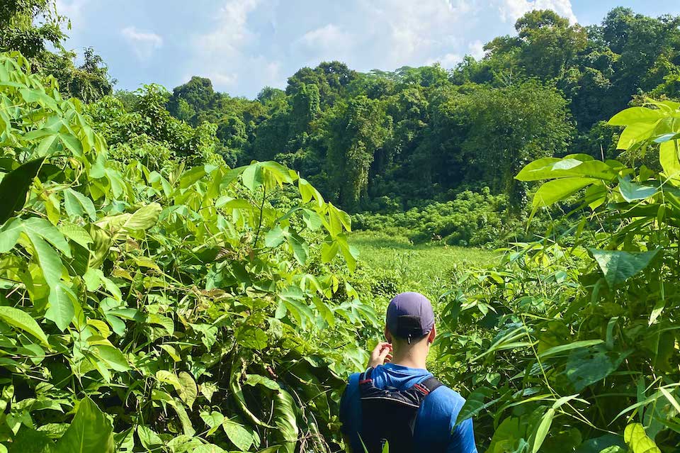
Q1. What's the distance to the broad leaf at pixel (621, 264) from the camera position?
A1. The broad leaf at pixel (621, 264) sits about 1.66 m away.

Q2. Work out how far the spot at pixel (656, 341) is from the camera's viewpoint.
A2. Depth: 1.68 m.

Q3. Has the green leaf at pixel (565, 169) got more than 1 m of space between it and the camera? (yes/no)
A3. Yes.

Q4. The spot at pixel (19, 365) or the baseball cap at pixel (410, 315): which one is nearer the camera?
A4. The spot at pixel (19, 365), I think.

